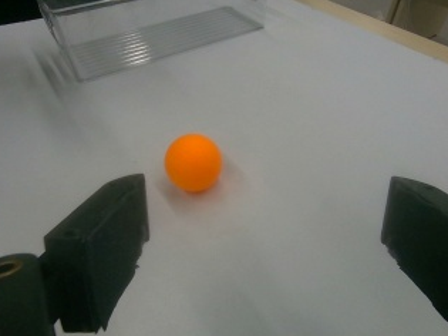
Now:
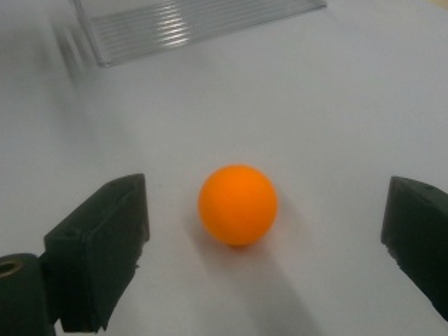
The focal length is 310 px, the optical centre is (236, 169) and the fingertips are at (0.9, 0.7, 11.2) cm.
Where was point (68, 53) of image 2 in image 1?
[51, 73]
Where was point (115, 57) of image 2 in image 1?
[92, 75]
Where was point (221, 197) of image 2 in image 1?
[180, 155]
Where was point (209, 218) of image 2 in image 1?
[172, 171]
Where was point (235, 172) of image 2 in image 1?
[191, 139]
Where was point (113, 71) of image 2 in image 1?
[90, 85]
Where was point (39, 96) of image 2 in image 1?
[29, 108]
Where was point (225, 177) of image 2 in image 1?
[183, 142]
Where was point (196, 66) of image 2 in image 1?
[160, 77]
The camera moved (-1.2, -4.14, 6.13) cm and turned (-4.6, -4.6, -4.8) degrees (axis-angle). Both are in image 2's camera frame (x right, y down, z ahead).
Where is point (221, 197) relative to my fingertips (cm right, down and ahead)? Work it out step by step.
In image 1: (180, 155)
Lens distortion: small
With the camera's turn undone = (180, 155) rotated by (4.6, 4.6, 4.8) degrees = (207, 127)
Shift in y = 127 - 197 = -70 px
Pixels from centre = 127 - 169 = -42 px
Depth = (focal length * move down - pixels from centre * move ahead) / shift = (310 * (-4.14) - (-42) * 6.13) / (-70) = (-1283.4 - (-257.46)) / (-70) = -1025.94 / (-70) = 14.7 cm
Right of the camera = (x - centre x) * depth / focal length = (221 - 236) * 14.7 / 310 = -0.7 cm
Down from the camera = (y - centre y) * depth / focal length = (197 - 169) * 14.7 / 310 = 1.3 cm
From the fingertips = (right, down, depth) - fingertips = (-0.7, 1.3, 14.7) - (0.9, 0.7, 11.2) = (-1.6, 0.6, 3.5) cm
Would closing now pinch that exact spot? no
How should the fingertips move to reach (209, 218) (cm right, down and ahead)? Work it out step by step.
In image 1: (172, 171)
Lens distortion: small
With the camera's turn undone = (172, 171) rotated by (4.6, 4.6, 4.8) degrees = (198, 142)
Shift in y = 142 - 218 = -76 px
Pixels from centre = 142 - 169 = -27 px
Depth = (focal length * move down - pixels from centre * move ahead) / shift = (310 * (-4.14) - (-27) * 6.13) / (-76) = (-1283.4 - (-165.51)) / (-76) = -1117.89 / (-76) = 14.7 cm
Right of the camera = (x - centre x) * depth / focal length = (209 - 236) * 14.7 / 310 = -1.3 cm
Down from the camera = (y - centre y) * depth / focal length = (218 - 169) * 14.7 / 310 = 2.3 cm
From the fingertips = (right, down, depth) - fingertips = (-1.3, 2.3, 14.7) - (0.9, 0.7, 11.2) = (-2.2, 1.6, 3.5) cm
Would closing now pinch that exact spot? no
